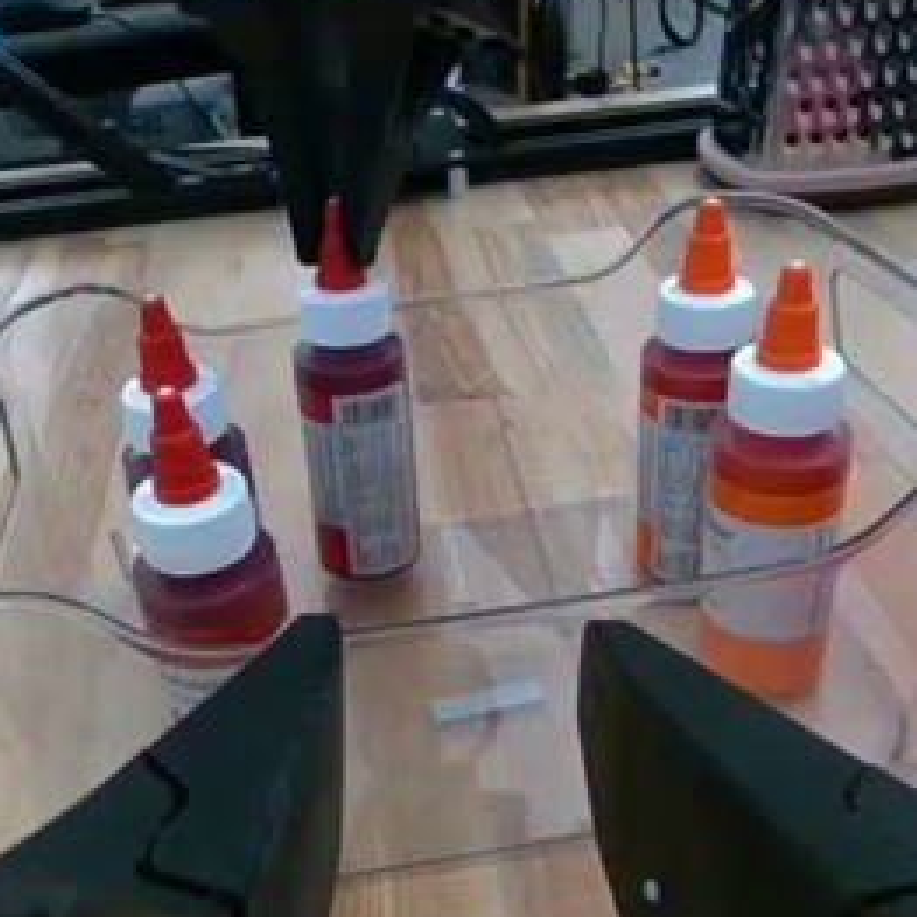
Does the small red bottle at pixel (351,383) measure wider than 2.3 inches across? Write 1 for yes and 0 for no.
0
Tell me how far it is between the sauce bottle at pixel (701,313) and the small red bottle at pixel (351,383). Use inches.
4.0 inches
